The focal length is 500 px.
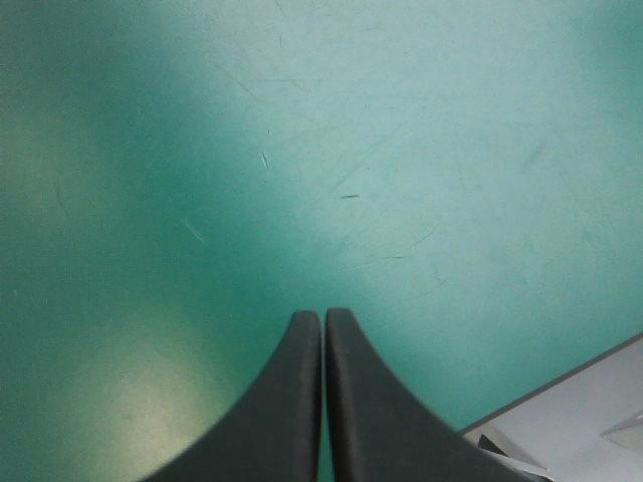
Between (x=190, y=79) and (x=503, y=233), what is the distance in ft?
0.63

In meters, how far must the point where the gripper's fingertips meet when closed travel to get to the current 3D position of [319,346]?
0.02

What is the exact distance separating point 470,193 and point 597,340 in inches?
3.72

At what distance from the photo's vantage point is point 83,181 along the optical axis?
28.0 cm

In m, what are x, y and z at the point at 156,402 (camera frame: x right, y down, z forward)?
(-0.082, 0.095, 0.256)

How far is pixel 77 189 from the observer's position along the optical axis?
28.0 centimetres

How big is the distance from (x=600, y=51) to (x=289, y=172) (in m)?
0.18

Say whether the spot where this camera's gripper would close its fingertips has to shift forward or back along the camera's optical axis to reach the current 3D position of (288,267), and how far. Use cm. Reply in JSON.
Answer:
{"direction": "forward", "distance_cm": 14.4}

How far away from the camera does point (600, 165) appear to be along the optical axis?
0.862 ft

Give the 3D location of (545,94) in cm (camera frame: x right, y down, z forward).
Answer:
(12.3, -6.6, 27.1)

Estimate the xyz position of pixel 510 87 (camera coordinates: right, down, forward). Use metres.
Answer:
(0.106, -0.070, 0.273)

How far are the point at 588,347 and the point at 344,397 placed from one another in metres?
0.21

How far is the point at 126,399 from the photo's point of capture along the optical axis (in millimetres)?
258

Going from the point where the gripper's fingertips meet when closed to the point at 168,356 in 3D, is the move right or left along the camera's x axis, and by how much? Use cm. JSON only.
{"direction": "left", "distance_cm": 7.9}

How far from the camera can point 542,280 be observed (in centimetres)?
25.4

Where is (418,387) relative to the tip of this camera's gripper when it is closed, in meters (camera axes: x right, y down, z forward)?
(0.049, 0.054, 0.129)

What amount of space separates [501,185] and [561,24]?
9.8 cm

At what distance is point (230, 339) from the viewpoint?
0.851 feet

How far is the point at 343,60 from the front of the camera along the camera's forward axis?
11.14 inches

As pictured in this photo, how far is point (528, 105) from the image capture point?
27.1 centimetres

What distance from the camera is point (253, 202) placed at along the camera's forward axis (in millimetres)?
272

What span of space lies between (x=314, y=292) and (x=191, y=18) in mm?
176
